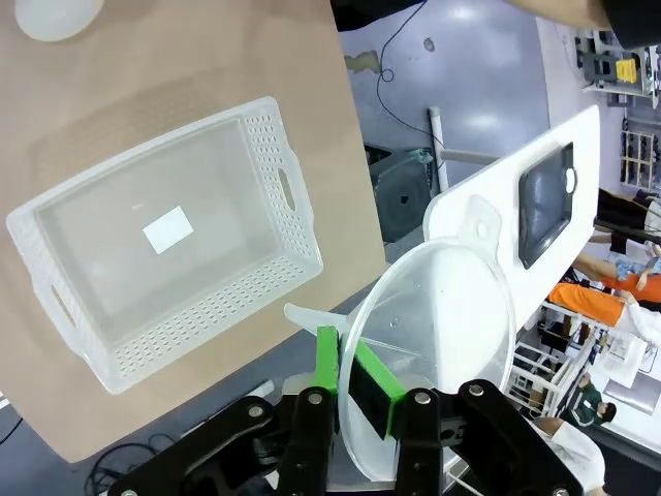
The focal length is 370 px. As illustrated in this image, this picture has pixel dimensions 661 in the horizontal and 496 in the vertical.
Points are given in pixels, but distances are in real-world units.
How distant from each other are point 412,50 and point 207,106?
5.267 feet

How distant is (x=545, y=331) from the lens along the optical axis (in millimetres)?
3424

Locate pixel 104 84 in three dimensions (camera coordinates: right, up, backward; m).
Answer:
(-0.238, 0.178, -0.310)

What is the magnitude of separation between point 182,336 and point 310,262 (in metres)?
0.18

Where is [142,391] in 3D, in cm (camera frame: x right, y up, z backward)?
(-24.7, -17.6, -41.6)

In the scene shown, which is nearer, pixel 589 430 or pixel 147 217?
pixel 147 217

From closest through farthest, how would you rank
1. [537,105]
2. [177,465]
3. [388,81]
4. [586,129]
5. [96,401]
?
[177,465] < [96,401] < [586,129] < [388,81] < [537,105]

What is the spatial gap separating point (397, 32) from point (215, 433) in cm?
187.3

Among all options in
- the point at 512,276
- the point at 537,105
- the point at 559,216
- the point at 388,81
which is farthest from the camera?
the point at 537,105

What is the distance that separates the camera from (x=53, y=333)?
0.33 metres

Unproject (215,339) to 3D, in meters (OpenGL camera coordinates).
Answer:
(-0.155, -0.112, -0.468)

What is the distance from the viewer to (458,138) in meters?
2.00

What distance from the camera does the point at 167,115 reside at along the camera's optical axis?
363mm

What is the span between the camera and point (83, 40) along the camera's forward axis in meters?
0.28

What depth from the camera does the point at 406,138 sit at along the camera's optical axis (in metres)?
1.76

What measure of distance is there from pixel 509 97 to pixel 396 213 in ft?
5.62

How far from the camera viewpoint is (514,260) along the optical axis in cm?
94.0

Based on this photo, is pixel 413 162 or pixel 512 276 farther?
pixel 413 162

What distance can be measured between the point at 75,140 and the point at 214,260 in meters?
0.22

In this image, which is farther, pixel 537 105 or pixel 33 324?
pixel 537 105

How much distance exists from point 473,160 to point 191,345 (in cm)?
160.8

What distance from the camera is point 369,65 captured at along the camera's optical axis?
59.75 inches

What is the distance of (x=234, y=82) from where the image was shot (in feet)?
1.30
